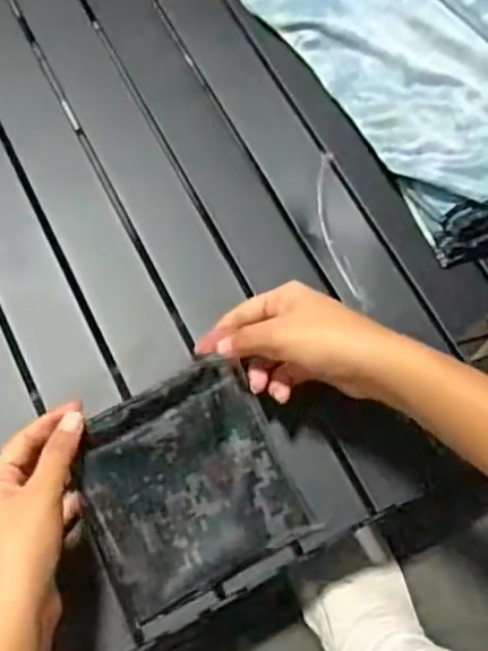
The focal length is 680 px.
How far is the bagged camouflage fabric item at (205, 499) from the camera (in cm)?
44.5
